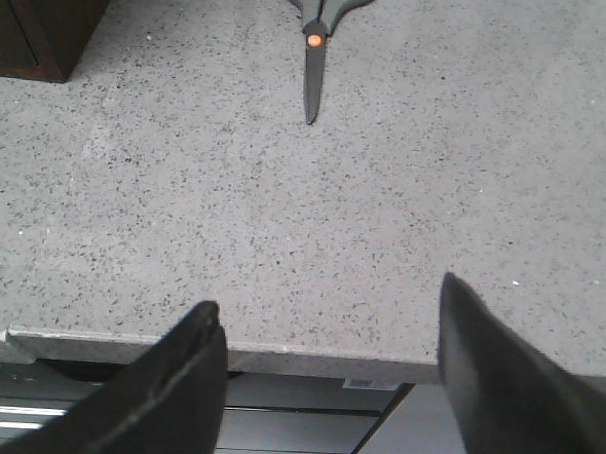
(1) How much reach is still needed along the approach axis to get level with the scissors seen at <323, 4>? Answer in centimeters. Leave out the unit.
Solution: 35.0
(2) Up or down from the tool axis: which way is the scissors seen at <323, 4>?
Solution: up
